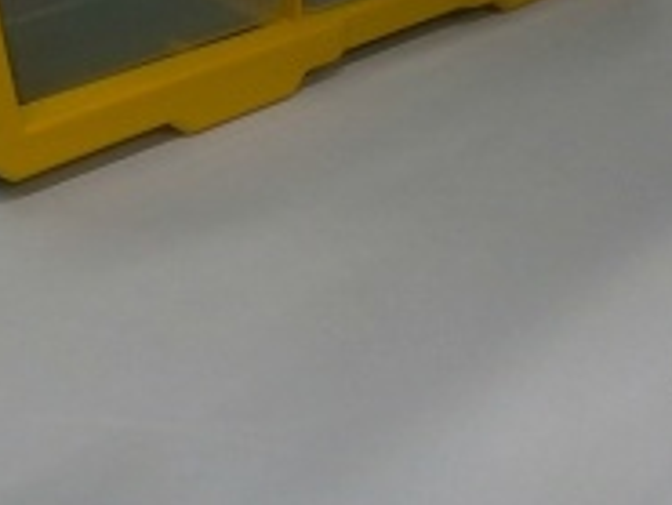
Input: How far does the organizer at (230, 52) lie from the point of view of this shot? Report lengths in metres.
Output: 0.286m
Input: Looking at this photo, what's the depth of the point at (550, 49)? Report lengths in metres.
Output: 0.370m
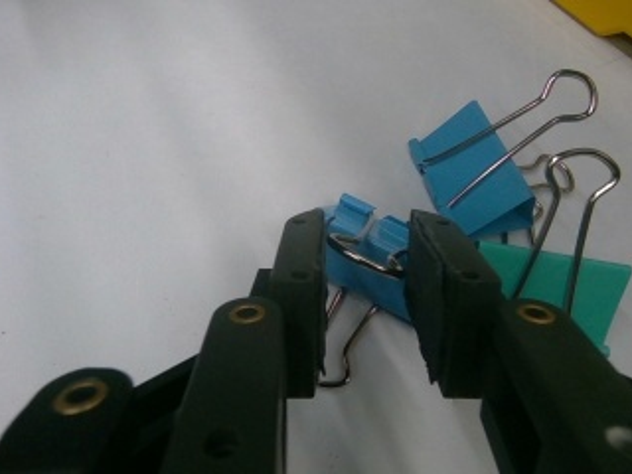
Input: How far does the point at (10, 348) lie from the point of view of this shot? Report lengths in metres.
Output: 0.117m
Input: Looking at this photo, what's the depth of the teal clip at (571, 287)? Report lengths in metres.
Output: 0.112m
